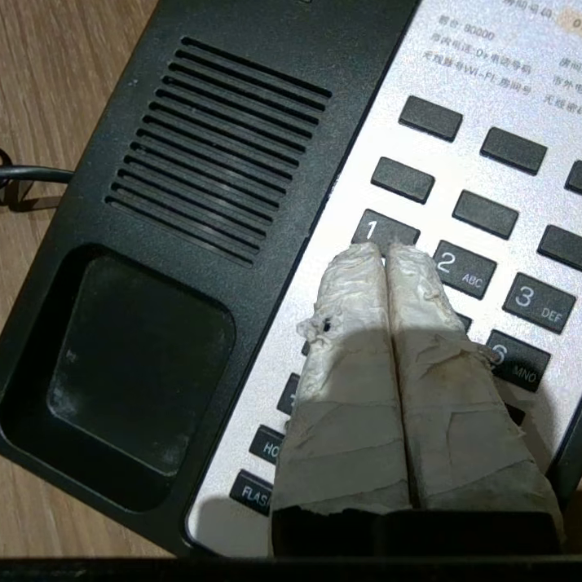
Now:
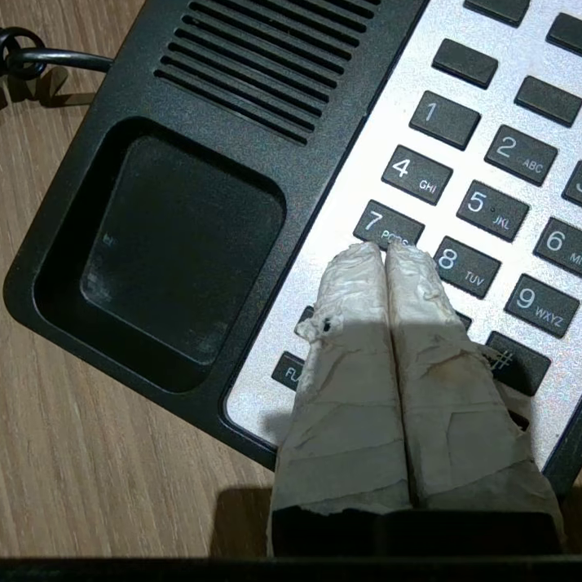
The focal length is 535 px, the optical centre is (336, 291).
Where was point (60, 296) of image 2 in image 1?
[26, 413]
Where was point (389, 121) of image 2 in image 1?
[332, 237]
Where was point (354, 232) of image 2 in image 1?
[303, 351]
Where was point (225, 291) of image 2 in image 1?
[184, 405]
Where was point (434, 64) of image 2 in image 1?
[373, 182]
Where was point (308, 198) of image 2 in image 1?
[258, 315]
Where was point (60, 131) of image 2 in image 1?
[29, 235]
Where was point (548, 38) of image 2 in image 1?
[482, 152]
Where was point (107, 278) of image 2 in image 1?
[72, 392]
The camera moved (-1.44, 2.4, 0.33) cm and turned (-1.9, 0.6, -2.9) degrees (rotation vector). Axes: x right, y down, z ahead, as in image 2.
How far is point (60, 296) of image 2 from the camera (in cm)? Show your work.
Match in image 1: (26, 413)
Lens distortion: small
Without the rotation = (26, 413) rotated by (1.9, -0.6, 2.9) degrees = (15, 379)
Disparity in y = 379 - 296 = 83 px
Pixels from centre = 379 - 291 = 88 px
Depth = (focal length * move down - pixels from centre * move ahead) / disparity = (535 * 2.4 - 88 * 0.33) / 83 = (1284 - 29.04) / 83 = 1254.96 / 83 = 15.1 cm
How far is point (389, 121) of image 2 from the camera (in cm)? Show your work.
Match in image 1: (332, 237)
Lens distortion: small
Without the rotation = (332, 237) rotated by (1.9, -0.6, 2.9) degrees = (330, 219)
Disparity in y = 219 - 121 = 98 px
Pixels from centre = 219 - 291 = -72 px
Depth = (focal length * move down - pixels from centre * move ahead) / disparity = (535 * 2.4 - (-72) * 0.33) / 98 = (1284 - (-23.76)) / 98 = 1307.76 / 98 = 13.3 cm
